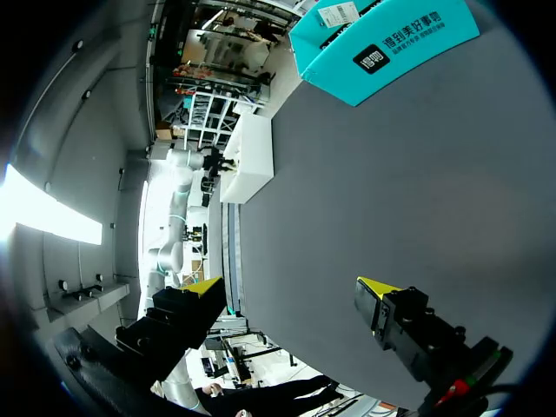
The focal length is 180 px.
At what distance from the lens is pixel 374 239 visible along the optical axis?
315 millimetres

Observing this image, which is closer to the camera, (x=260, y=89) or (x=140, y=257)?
(x=260, y=89)

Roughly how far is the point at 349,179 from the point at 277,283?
0.451 m

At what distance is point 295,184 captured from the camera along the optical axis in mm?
558

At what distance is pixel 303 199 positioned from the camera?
0.519 meters

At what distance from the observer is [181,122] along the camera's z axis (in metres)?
3.135

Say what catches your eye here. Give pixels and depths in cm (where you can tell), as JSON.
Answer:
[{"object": "teal box", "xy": [382, 43]}, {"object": "white shoebox", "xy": [247, 160], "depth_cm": 64.3}]

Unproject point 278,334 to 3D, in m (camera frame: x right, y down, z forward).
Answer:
(-0.050, 0.476, 0.610)

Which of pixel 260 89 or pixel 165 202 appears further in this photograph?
pixel 165 202

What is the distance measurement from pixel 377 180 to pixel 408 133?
0.111 metres

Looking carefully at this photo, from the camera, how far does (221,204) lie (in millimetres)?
1649

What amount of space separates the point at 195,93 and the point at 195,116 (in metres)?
0.771

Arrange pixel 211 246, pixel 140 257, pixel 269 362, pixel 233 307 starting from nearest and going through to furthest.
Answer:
pixel 233 307
pixel 211 246
pixel 269 362
pixel 140 257

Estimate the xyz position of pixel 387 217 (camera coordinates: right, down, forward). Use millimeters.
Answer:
(173, 7, 294)

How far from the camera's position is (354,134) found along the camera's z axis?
14.26 inches

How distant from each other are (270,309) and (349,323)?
0.424 meters

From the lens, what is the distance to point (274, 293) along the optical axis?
65.0cm

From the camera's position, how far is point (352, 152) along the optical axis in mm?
370
